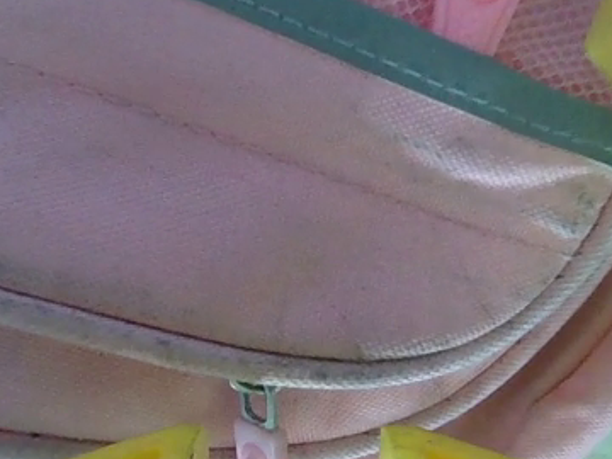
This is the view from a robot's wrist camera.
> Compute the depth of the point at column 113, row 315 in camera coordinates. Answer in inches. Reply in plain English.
I'd estimate 3.6 inches.
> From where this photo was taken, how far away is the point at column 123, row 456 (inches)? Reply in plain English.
Estimated at 3.2 inches.
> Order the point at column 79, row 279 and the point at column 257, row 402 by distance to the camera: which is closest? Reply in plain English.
The point at column 79, row 279, it seems.
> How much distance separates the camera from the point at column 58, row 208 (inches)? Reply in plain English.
Its depth is about 3.6 inches.
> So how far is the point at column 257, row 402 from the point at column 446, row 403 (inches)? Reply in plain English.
1.4 inches or so.
